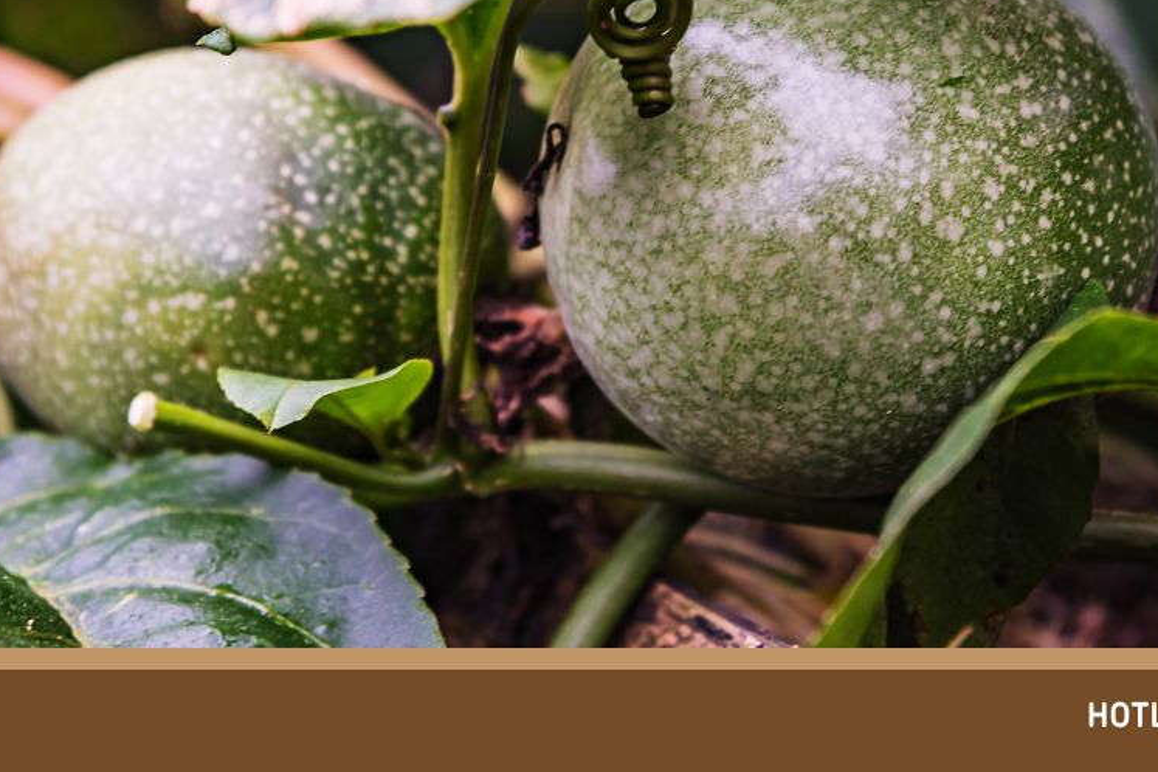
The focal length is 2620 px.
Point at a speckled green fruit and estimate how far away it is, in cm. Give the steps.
Pixel: (844, 202)
Edge pixels: (586, 363), (1095, 41)
Apparent span = √((1095 − 586)² + (363 − 41)²) = 602 px
Actual span ≈ 6.0 cm
Distance = focal length × actual span / apparent span = 2620 × 6.0 / 602 = 26.1 cm
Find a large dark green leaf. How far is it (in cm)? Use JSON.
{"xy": [110, 558], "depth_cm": 28.2}
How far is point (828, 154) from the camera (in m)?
0.256
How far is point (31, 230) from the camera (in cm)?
30.3
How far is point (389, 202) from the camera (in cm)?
30.5
